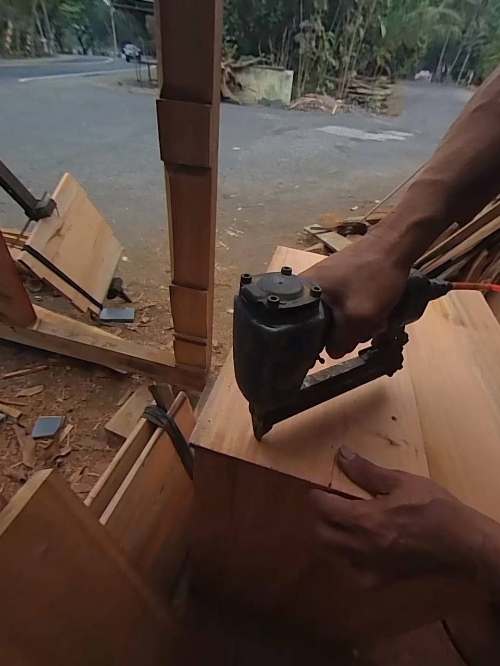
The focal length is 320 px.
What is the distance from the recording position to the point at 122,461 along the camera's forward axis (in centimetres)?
58.6

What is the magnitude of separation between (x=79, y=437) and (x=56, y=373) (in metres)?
0.336

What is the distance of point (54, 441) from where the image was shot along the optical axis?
1.045 metres

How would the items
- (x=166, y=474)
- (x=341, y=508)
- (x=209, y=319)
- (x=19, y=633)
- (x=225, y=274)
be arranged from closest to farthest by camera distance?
(x=341, y=508), (x=19, y=633), (x=166, y=474), (x=209, y=319), (x=225, y=274)

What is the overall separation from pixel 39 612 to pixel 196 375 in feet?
2.585

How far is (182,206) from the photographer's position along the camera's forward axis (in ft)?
2.443

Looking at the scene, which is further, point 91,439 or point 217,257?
point 217,257

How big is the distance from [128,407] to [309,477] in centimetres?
91.4

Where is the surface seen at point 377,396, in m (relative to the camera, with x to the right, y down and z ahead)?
(0.159, 0.080, 0.398)

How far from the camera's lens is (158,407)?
0.670 m

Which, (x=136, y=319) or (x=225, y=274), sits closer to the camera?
(x=136, y=319)

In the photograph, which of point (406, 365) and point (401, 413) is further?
point (406, 365)

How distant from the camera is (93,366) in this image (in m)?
1.302

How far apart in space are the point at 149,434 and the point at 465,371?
0.562 metres

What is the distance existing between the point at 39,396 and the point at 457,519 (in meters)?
1.327

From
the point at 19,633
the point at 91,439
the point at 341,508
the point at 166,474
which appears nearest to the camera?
the point at 341,508

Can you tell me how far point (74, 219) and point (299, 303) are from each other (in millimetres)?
1465

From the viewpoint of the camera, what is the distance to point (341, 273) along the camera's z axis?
250 mm

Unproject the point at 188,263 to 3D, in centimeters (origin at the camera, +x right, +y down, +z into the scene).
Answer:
(-16.4, -18.6, 84.8)

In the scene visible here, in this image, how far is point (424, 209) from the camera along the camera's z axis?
0.239 metres

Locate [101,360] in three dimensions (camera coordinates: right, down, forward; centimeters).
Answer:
(-56.5, 10.6, 121.5)

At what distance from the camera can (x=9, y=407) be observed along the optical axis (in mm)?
1112

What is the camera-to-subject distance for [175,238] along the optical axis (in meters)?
0.799
